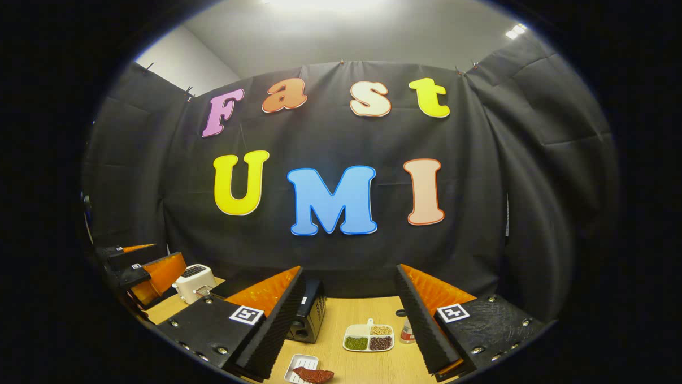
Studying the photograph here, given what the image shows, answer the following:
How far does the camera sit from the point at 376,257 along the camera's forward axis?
0.629 m

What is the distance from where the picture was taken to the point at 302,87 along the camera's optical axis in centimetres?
68.9

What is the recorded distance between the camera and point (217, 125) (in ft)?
2.329

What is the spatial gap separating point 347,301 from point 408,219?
1.491 feet

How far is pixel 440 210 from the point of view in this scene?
61.3 cm

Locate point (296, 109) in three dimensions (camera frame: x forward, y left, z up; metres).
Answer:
(0.686, 0.193, 0.397)

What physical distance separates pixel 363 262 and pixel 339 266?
0.095m

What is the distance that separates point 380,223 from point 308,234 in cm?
27.2

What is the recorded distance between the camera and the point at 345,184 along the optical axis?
2.136 ft

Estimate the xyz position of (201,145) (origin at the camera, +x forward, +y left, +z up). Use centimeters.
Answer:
(71.3, 74.0, 28.1)

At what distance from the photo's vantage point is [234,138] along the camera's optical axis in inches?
27.61

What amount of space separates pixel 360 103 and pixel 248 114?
0.522m

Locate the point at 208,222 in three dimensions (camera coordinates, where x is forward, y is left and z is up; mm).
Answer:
(686, 639, -164)

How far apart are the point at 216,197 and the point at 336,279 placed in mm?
659

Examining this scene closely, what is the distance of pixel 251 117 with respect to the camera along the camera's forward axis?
70.4 centimetres

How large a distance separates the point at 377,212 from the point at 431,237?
0.243 metres

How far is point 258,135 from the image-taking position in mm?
696

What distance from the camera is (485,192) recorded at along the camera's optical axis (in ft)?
1.852
